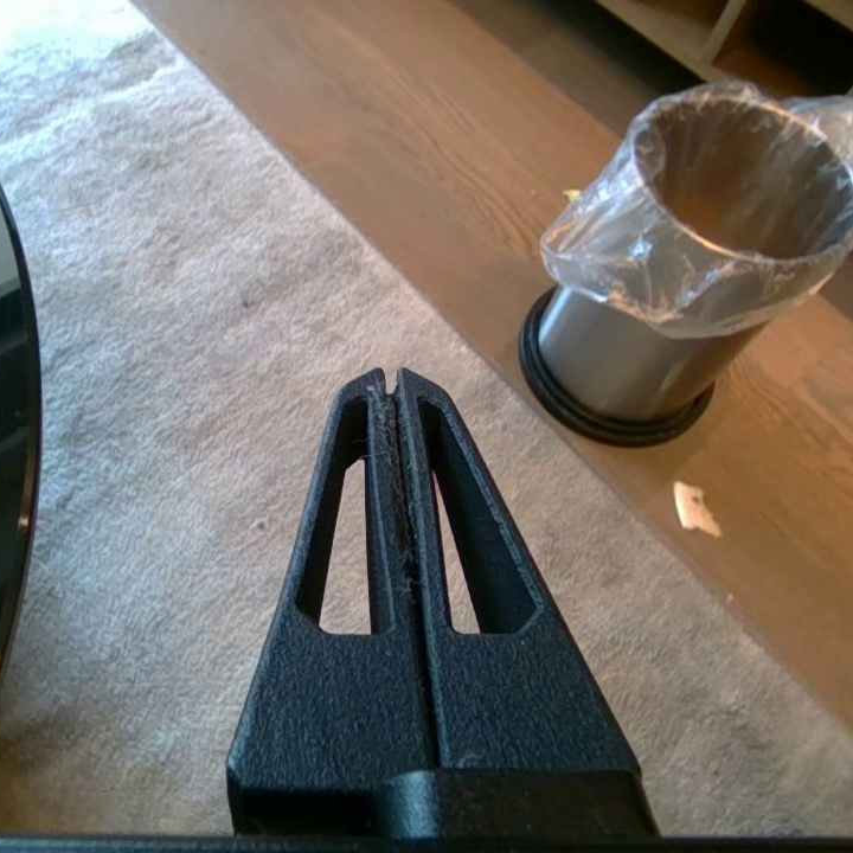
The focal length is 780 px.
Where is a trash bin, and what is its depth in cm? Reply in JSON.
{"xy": [746, 187], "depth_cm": 72.2}
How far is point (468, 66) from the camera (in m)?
1.142
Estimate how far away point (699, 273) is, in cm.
59.9
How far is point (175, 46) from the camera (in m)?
1.126
